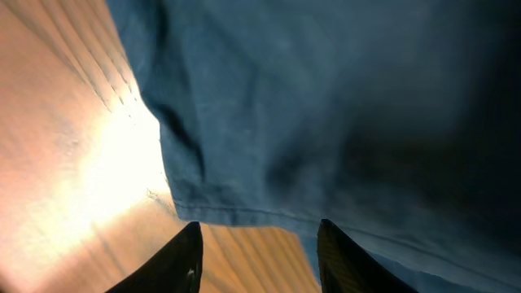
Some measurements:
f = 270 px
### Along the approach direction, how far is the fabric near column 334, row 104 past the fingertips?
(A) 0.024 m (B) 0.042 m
(B)

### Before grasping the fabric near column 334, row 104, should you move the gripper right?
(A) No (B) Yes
(B)

